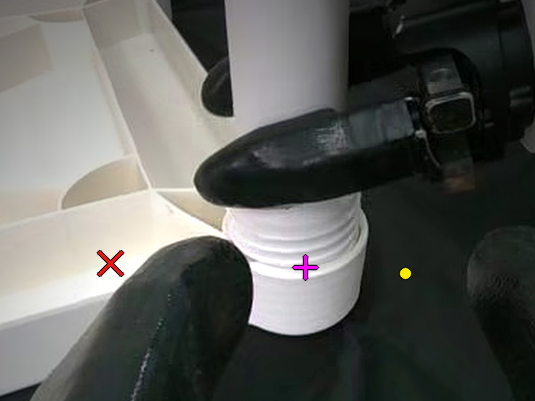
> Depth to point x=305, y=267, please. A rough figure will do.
8 in
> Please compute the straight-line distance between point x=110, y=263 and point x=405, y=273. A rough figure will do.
5 in
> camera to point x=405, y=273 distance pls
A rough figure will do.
10 in
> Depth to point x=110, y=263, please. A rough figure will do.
8 in
